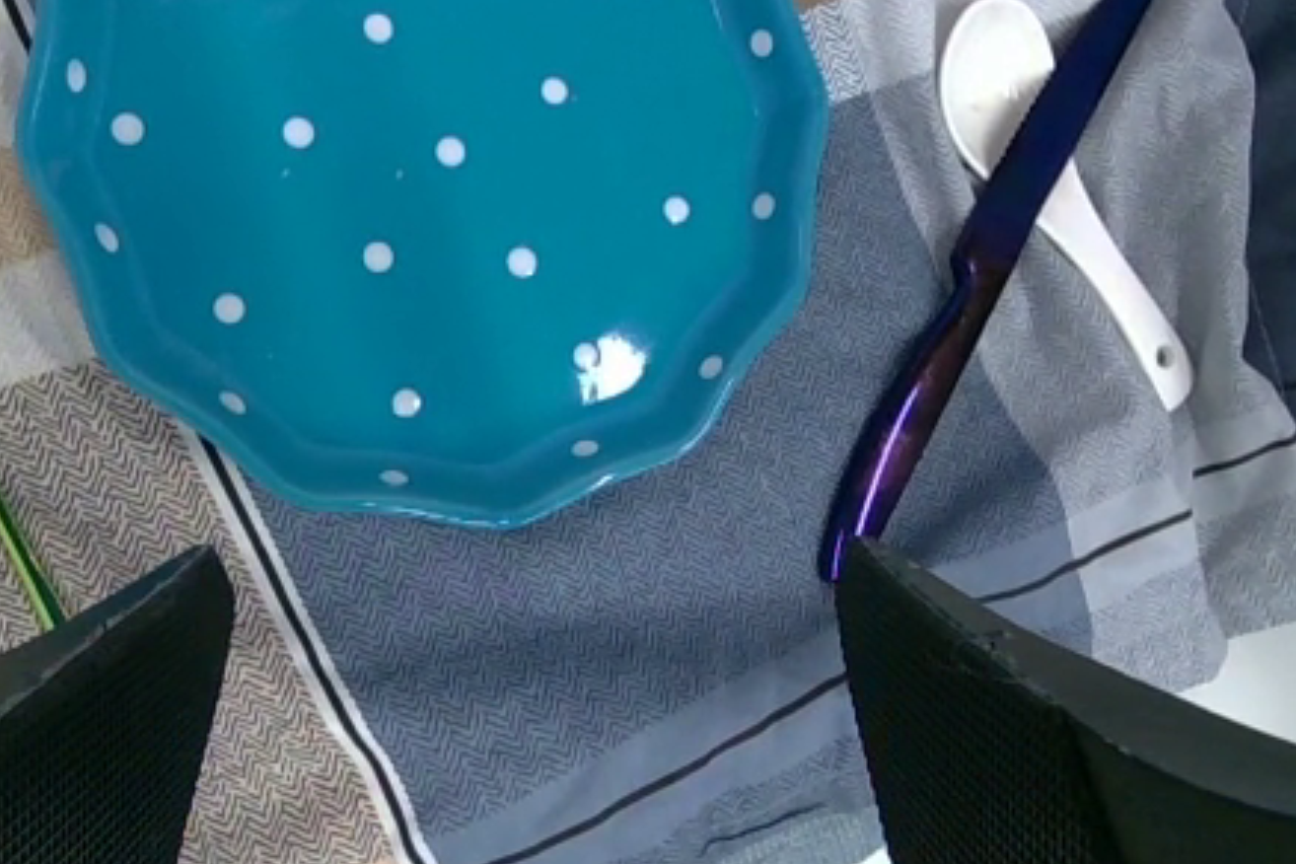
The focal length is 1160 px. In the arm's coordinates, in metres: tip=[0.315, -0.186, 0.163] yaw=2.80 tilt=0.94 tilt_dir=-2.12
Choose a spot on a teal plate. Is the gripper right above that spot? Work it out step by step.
Teal plate: pixel (424, 113)
Spot straight below the gripper: (392, 521)
Error right in the picture ≈ 0.011 m
Error up in the picture ≈ 0.104 m
Picture right, in the arm's axes = (cos(yaw), sin(yaw)) = (cos(2.80), sin(2.80)) = (-0.942, 0.335)
Picture up, in the arm's axes = (-sin(yaw), cos(yaw)) = (-0.335, -0.942)
Move = error right × picture right + error up × picture up = 0.011 × (-0.942, 0.335) + 0.104 × (-0.335, -0.942) = (-0.045, -0.094) m
Target = tip + move = (0.315, -0.186) + (-0.045, -0.094) = (0.270, -0.280) m
Length of the move = √((-0.045)² + (-0.094)²) = 0.104 m
Lined up (within 0.02 m)? 0.104 ≥ 0.02, so no
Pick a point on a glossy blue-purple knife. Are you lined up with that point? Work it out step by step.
Glossy blue-purple knife: pixel (995, 232)
Spot straight below the gripper: (392, 521)
Error right in the picture ≈ 0.182 m
Error up in the picture ≈ 0.080 m
Picture right, in the arm's axes = (cos(yaw), sin(yaw)) = (cos(2.80), sin(2.80)) = (-0.942, 0.335)
Picture up, in the arm's axes = (-sin(yaw), cos(yaw)) = (-0.335, -0.942)
Move = error right × picture right + error up × picture up = 0.182 × (-0.942, 0.335) + 0.080 × (-0.335, -0.942) = (-0.198, -0.014) m
Target = tip + move = (0.315, -0.186) + (-0.198, -0.014) = (0.117, -0.200) m
Length of the move = √((-0.198)² + (-0.014)²) = 0.198 m
Lined up (within 0.02 m)? 0.198 ≥ 0.02, so no
